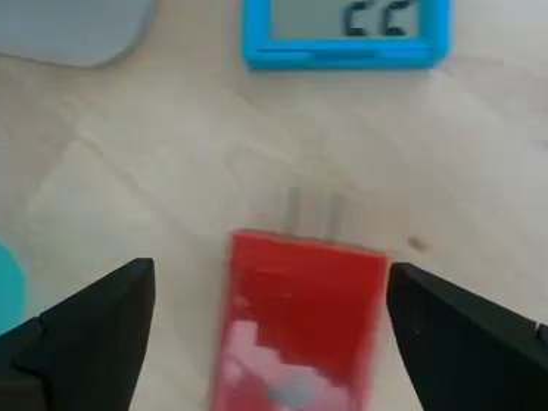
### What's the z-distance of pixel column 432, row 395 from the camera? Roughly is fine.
Its depth is about 9 cm.

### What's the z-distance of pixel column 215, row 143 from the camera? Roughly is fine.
Its depth is about 16 cm.

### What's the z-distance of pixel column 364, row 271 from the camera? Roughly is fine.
Its depth is about 13 cm.

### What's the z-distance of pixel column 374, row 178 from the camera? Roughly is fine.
Its depth is about 16 cm.

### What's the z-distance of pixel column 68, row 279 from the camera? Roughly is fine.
Its depth is about 16 cm.

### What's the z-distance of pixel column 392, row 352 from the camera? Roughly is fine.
Its depth is about 16 cm.

